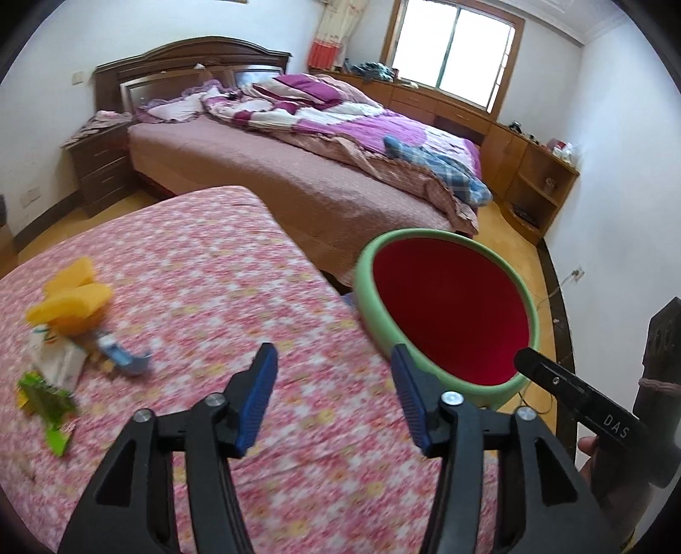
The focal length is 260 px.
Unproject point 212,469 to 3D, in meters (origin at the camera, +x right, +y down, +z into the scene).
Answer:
(-0.032, 0.047, 0.047)

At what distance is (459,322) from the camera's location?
405mm

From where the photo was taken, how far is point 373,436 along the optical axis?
0.169 metres

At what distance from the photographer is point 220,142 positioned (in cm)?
86.8

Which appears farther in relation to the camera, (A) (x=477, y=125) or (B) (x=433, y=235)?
(A) (x=477, y=125)

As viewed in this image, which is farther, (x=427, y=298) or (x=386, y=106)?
(x=386, y=106)

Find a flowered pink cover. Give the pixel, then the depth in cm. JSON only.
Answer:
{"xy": [204, 272], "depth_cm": 25.2}

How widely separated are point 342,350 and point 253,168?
0.751 metres

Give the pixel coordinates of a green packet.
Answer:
(49, 403)

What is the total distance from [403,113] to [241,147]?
2.371 meters

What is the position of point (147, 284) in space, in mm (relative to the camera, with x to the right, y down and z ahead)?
(-202, 3, 225)

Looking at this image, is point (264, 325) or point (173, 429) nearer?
point (173, 429)

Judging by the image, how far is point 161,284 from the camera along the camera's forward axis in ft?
0.755

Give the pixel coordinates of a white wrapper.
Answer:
(55, 358)

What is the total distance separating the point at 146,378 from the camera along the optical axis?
0.161 m

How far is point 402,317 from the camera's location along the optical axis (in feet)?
1.460

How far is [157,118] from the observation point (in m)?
1.143

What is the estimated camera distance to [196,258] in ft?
0.870

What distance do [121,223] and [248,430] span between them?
0.380 meters

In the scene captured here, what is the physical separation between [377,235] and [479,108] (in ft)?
9.781
